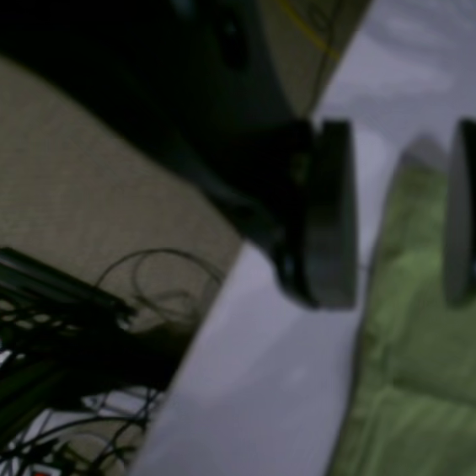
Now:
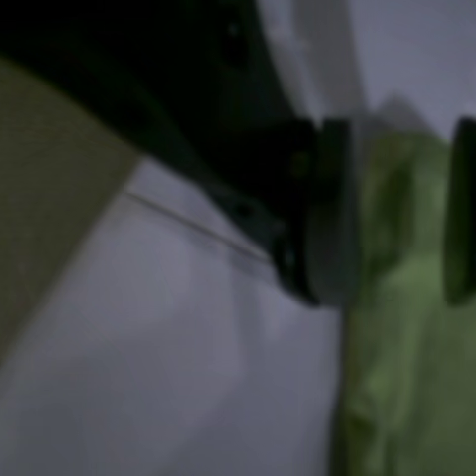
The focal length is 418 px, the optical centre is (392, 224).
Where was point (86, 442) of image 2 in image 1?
[252, 325]
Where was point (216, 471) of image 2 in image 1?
[301, 343]
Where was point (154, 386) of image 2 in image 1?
[277, 306]
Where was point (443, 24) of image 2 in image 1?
[474, 56]
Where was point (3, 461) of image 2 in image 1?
[223, 330]
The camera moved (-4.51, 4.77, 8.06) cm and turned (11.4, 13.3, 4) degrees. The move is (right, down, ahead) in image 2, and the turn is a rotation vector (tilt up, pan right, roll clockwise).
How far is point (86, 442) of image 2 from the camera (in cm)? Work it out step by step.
Match in image 1: (252, 325)
Lens distortion: too large to triangulate
Depth ≈ 7.8 cm
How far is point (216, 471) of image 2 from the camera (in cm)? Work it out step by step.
Match in image 1: (301, 343)
Lens distortion: too large to triangulate
Depth ≈ 8.8 cm
